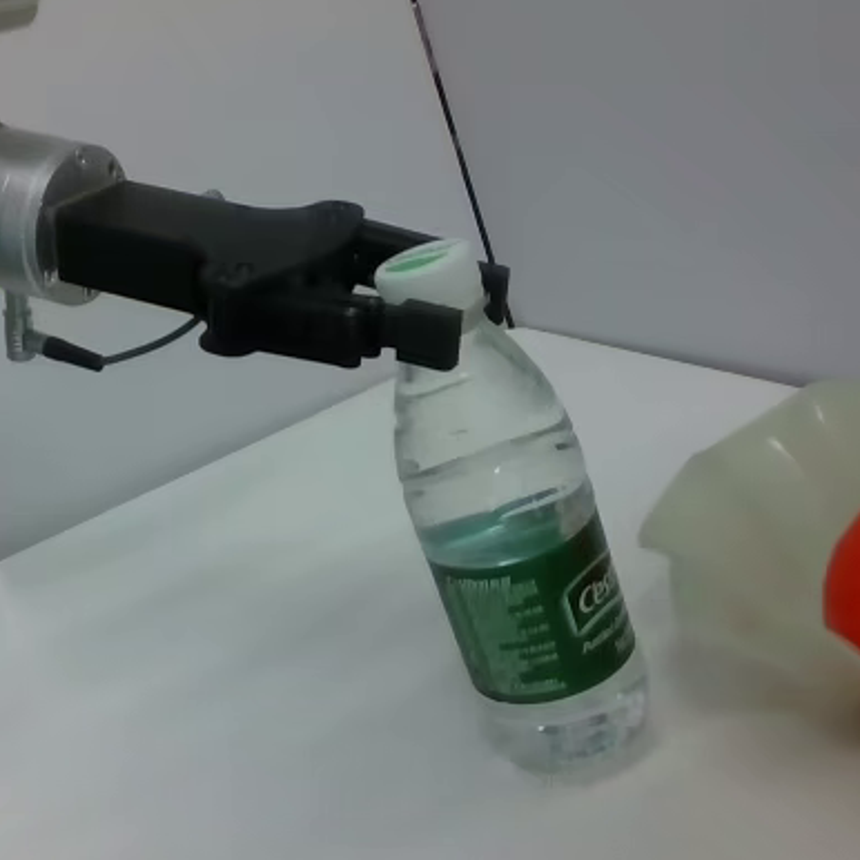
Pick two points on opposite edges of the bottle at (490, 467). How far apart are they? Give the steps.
True size ≈ 18.2 cm
Edge pixels: (417, 247), (590, 767)
Size in the image = √((590 - 417)² + (767 - 247)²) = 548 px
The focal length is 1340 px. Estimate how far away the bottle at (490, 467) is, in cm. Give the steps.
Distance from the camera = focal length × true size / size in the image = 1340 × 18.2 / 548 = 44.5 cm
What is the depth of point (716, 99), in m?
0.665
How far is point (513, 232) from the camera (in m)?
0.905
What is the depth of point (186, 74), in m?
0.847
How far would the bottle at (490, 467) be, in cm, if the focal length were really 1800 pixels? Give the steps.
Distance from the camera = focal length × true size / size in the image = 1800 × 18.2 / 548 = 59.8 cm
